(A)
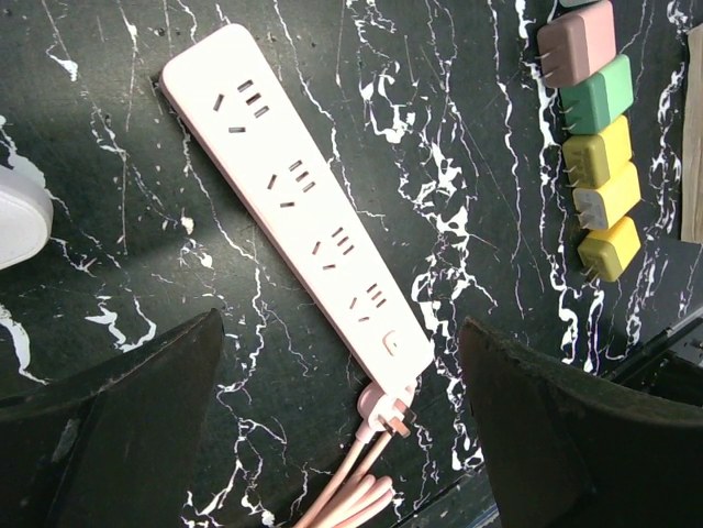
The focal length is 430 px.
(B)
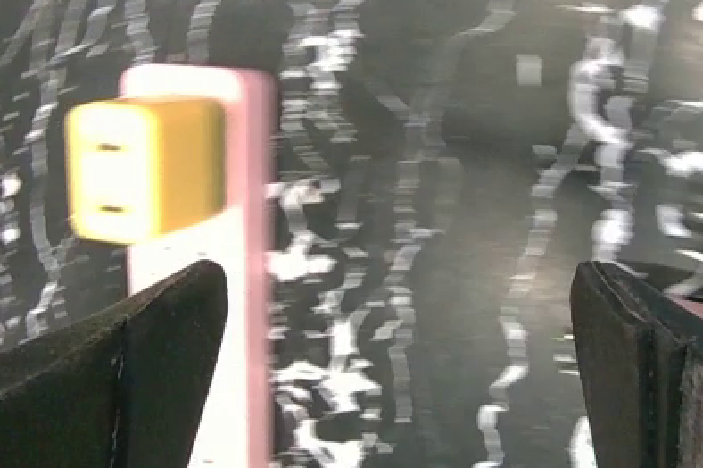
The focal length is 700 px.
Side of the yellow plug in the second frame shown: left.
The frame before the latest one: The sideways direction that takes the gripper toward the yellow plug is right.
